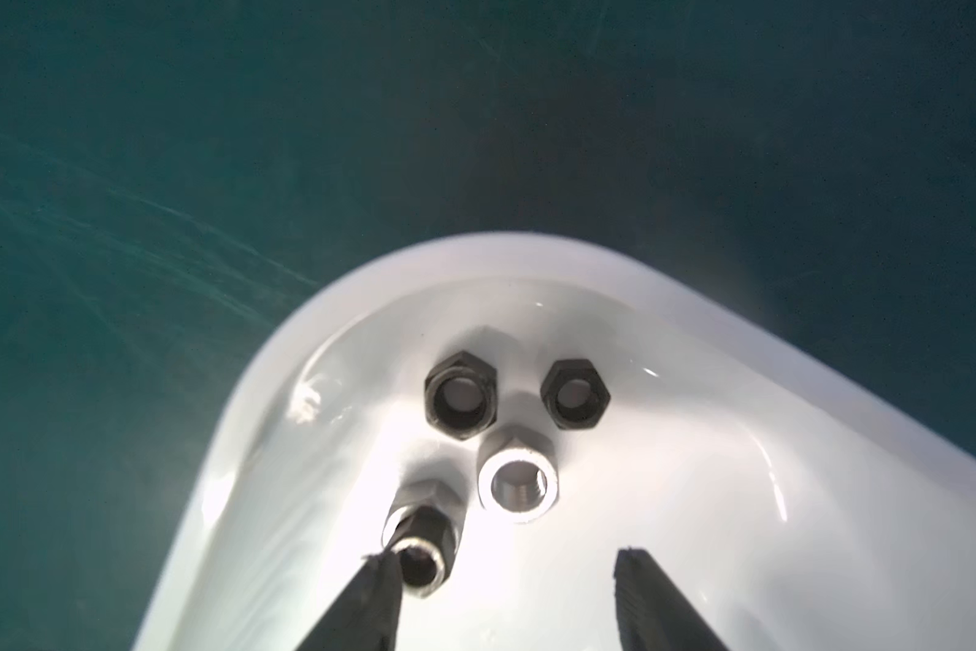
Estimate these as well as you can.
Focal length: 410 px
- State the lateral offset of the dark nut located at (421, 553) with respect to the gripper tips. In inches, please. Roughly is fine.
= left by 1
